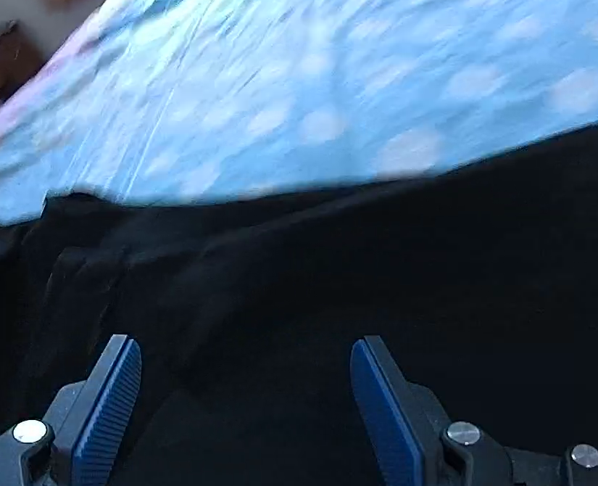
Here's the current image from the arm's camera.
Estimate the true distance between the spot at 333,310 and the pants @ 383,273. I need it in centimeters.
Roughly 2.2 centimeters in a straight line.
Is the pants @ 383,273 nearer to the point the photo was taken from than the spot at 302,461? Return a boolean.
False
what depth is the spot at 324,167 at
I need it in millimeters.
Approximately 221 millimeters.
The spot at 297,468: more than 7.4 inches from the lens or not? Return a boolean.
False
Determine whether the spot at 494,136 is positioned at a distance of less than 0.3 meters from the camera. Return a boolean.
True
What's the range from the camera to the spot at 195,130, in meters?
It's about 0.321 meters away.
